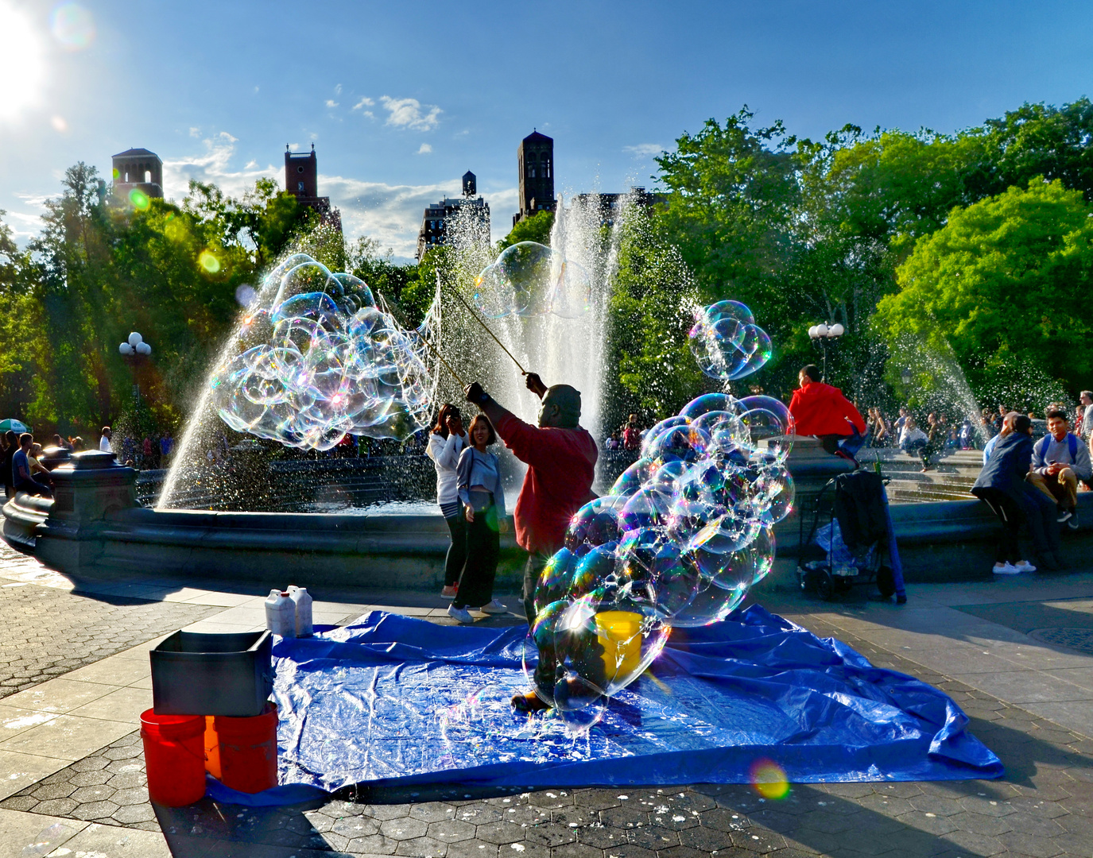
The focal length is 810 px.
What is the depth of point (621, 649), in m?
4.297
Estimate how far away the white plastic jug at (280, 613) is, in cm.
625.0
